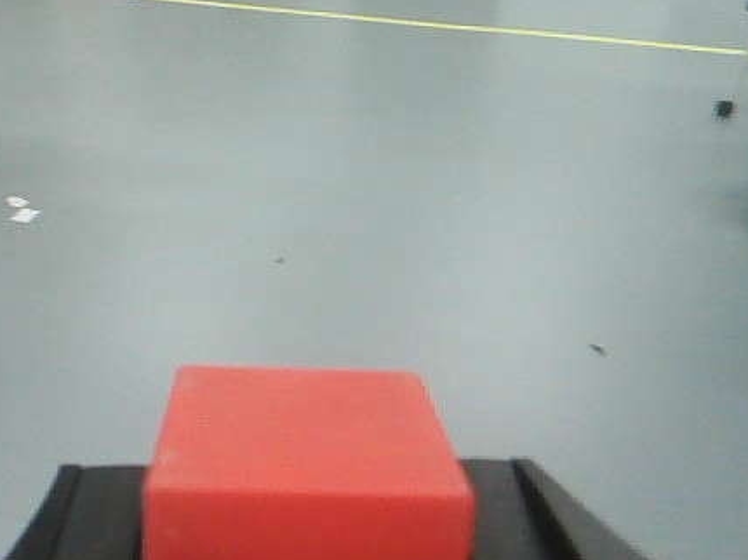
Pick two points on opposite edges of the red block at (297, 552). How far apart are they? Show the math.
Physical span ≈ 3.1 cm
Endpoints: (143, 549), (466, 557)
Apparent span = sqrt((466 - 143)^2 + (557 - 549)^2) = 323 px
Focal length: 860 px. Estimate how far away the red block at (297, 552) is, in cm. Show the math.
Distance = focal length * physical span / apparent span = 860 * 3.1 / 323 = 8.3 cm
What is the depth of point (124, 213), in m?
2.119
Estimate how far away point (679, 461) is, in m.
1.482
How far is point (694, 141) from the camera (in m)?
2.446
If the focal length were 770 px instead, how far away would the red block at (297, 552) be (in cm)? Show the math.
Distance = focal length * physical span / apparent span = 770 * 3.1 / 323 = 7.4 cm
